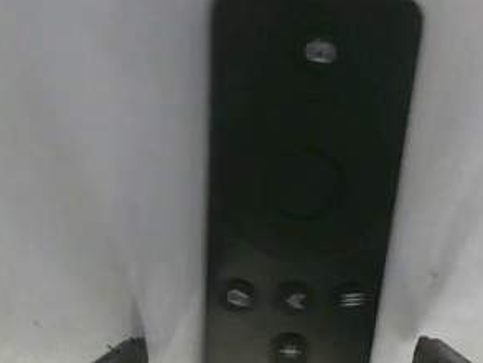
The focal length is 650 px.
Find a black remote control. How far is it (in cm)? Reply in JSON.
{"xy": [310, 63], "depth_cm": 12.0}
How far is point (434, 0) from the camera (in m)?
0.12
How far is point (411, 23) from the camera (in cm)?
12.0
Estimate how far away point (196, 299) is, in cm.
14.6
